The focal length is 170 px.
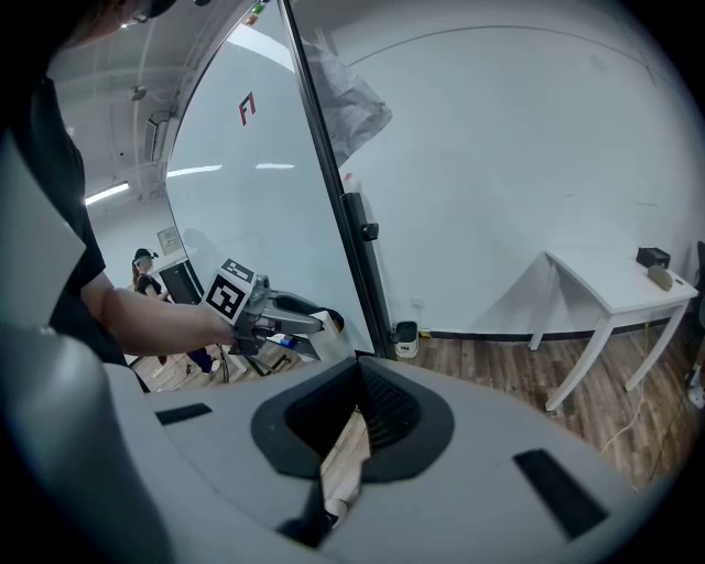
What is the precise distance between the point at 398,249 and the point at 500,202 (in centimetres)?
71.0

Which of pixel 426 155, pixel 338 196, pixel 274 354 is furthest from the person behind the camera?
pixel 274 354

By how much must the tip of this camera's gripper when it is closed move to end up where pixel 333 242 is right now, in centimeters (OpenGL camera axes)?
(-3.0, 11.1, -15.9)

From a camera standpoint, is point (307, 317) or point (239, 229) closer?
point (307, 317)

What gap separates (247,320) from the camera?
22.1cm

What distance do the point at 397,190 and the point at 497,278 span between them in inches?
34.53

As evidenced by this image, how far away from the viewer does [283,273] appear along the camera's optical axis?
0.360 meters

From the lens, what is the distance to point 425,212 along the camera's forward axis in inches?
37.11

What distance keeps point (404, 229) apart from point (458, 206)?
1.193 ft

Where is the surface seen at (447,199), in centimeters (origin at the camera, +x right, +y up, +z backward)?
(54.3, 46.2, -85.6)

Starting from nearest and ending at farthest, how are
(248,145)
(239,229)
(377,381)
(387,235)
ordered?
(377,381) < (248,145) < (239,229) < (387,235)

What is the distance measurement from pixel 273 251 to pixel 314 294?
5.17 inches

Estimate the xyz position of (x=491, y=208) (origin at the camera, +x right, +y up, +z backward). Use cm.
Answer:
(78.8, 40.3, -76.3)

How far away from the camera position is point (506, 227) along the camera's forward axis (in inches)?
30.08

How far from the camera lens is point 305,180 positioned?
9.13 inches

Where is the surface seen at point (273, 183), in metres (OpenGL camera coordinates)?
(-0.148, 0.172, -0.259)

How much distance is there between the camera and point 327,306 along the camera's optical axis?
13.54 inches

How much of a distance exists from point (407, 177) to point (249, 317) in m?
1.057

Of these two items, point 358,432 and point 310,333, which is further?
point 358,432

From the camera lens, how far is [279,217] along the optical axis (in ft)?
0.951

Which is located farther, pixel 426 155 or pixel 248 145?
pixel 426 155

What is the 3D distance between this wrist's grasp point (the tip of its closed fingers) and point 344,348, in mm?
239

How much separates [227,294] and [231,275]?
2.8cm

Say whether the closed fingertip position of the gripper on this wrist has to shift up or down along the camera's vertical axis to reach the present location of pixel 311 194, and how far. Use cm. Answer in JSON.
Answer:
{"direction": "up", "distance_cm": 18.5}

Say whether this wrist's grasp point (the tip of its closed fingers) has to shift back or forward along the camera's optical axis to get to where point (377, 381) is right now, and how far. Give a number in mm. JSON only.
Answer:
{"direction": "back", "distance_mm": 26}

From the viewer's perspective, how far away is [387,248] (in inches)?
45.72

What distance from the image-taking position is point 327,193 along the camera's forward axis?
0.226m
